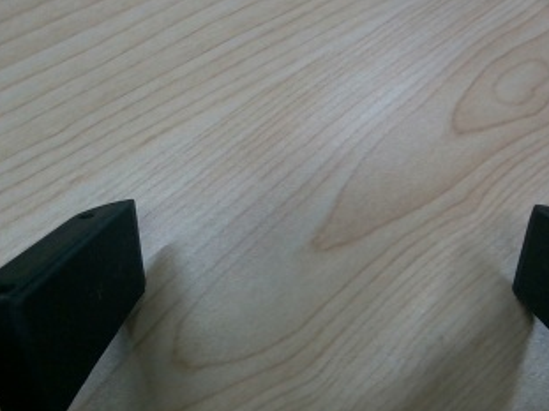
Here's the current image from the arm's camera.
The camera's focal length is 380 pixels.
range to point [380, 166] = 0.109 meters.
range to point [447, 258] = 0.097 meters.
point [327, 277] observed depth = 0.097 meters.
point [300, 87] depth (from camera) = 0.122 meters.
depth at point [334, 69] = 0.125 meters.
